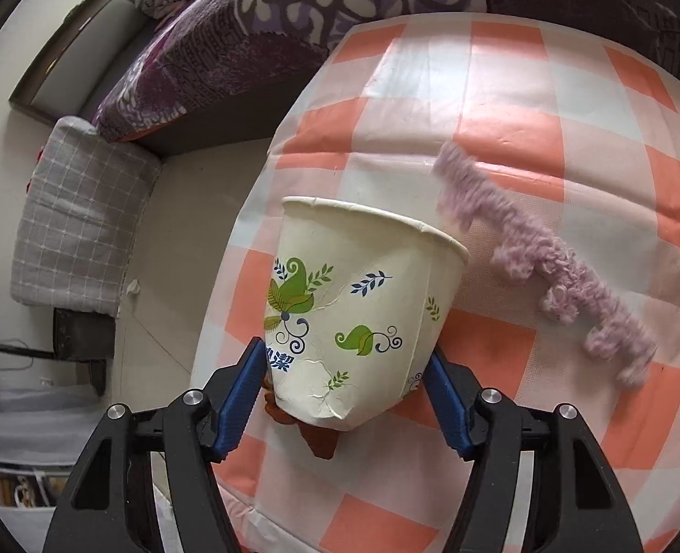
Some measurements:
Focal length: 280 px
The Euclidean distance from the point at 254,383 to the purple patterned sofa at 234,46 measures 412 millimeters.
The distance from the point at 357,378 to the point at 432,384 is 29 millimeters.
The purple patterned sofa at 234,46 lies at roughly 272 millimeters from the camera.
